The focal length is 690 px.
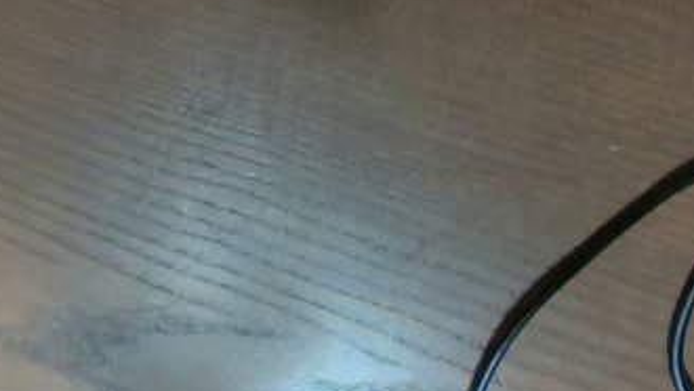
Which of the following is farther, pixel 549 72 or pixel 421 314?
pixel 421 314

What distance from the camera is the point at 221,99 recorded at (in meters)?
0.234

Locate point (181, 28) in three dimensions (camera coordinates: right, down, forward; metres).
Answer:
(-0.056, -0.056, 0.228)

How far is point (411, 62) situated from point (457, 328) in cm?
9.7

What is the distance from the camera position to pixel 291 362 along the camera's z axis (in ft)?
0.847

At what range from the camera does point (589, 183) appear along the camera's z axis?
0.239 meters

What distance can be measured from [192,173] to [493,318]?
120mm

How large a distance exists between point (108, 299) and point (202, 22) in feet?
0.361

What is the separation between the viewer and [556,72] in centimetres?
23.0

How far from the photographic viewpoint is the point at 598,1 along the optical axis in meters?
0.225

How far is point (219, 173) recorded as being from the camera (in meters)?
0.240

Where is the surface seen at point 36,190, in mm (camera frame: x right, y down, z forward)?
(-116, -2, 243)

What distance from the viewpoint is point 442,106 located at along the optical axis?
233 mm

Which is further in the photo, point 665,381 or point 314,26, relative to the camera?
point 665,381

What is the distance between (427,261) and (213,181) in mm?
81

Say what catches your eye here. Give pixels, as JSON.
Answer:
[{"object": "black cable", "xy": [592, 255]}]

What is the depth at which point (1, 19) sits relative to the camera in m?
0.228
